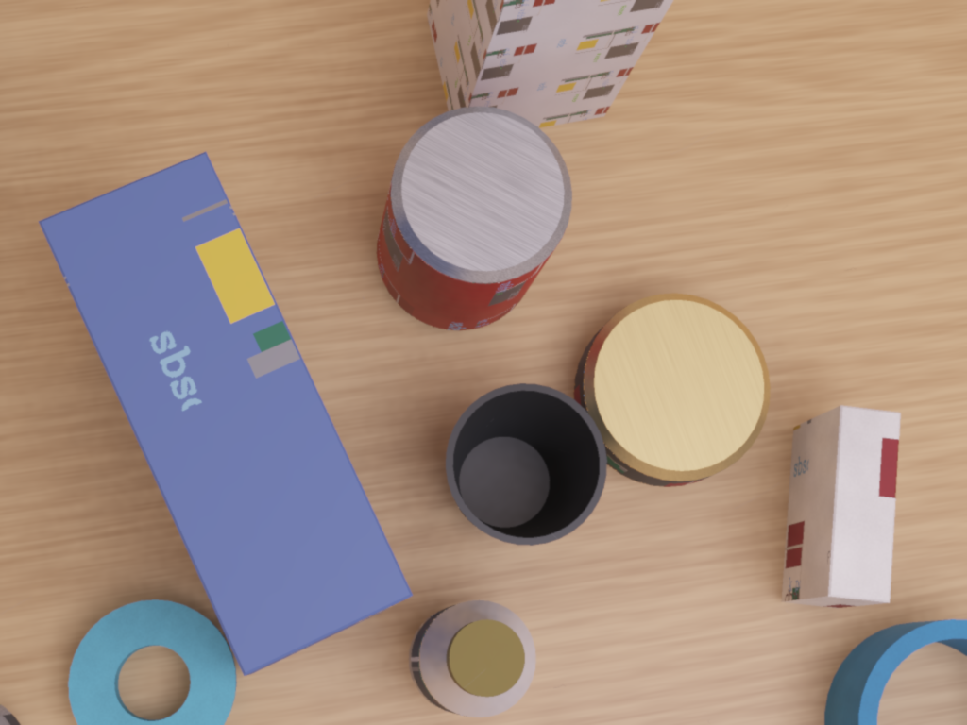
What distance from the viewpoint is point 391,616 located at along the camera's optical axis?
30.86 inches

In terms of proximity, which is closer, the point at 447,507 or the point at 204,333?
the point at 204,333

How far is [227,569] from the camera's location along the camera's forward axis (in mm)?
587

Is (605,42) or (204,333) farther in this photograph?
(605,42)

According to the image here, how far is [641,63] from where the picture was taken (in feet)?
2.76

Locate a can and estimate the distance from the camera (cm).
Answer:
(471, 216), 70.6 cm

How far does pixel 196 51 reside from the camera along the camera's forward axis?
0.82 m

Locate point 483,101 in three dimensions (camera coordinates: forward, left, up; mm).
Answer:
(768, 0, 114)

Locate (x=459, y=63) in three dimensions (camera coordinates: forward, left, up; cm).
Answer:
(77.1, 1.1, 13.1)

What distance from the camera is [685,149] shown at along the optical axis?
2.748 feet

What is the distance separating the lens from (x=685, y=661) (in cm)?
79.6

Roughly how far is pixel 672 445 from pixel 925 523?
0.14 metres

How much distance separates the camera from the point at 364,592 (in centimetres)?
59.1

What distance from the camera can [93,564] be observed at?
2.535 ft

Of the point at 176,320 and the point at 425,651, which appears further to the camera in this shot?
the point at 425,651

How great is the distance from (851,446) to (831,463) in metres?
0.01

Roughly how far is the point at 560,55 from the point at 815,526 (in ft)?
0.76

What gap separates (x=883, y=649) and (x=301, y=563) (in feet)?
0.98
